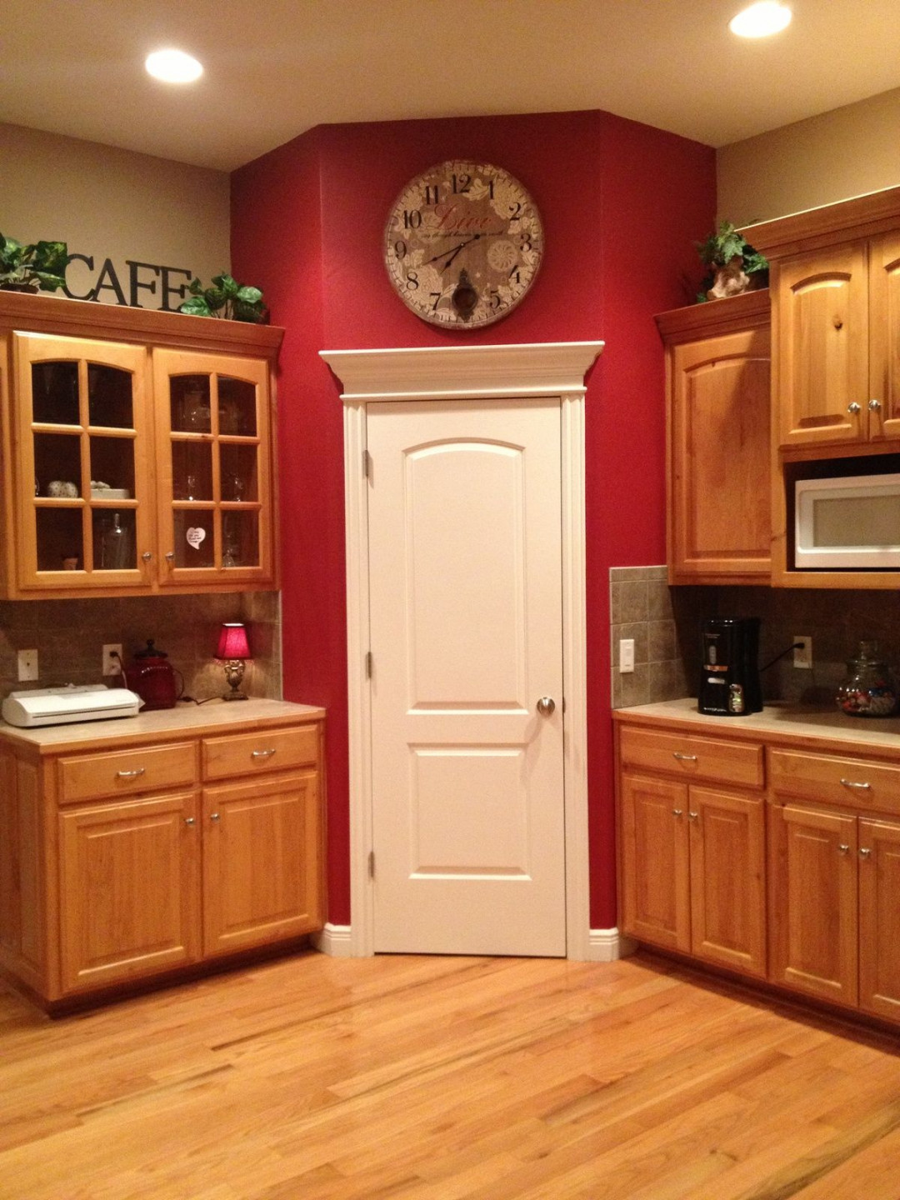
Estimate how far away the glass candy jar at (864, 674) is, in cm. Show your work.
Opposite edges: (867, 641), (867, 717)
Real size ≈ 24.0 cm
Size in the image = 717 − 641 = 76 px
Focal length ≈ 1060 px
Depth = focal length × real size / size in the image = 1060 × 24.0 / 76 = 334.7 cm
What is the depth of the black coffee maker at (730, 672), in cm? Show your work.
Opposite edges: (730, 618), (730, 715)
Real size ≈ 32.3 cm
Size in the image = 715 − 618 = 97 px
Depth = focal length × real size / size in the image = 1060 × 32.3 / 97 = 353.0 cm
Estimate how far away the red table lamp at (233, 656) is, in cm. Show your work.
Opposite edges: (233, 622), (233, 700)
Real size ≈ 29.8 cm
Size in the image = 700 − 622 = 78 px
Depth = focal length × real size / size in the image = 1060 × 29.8 / 78 = 405.0 cm
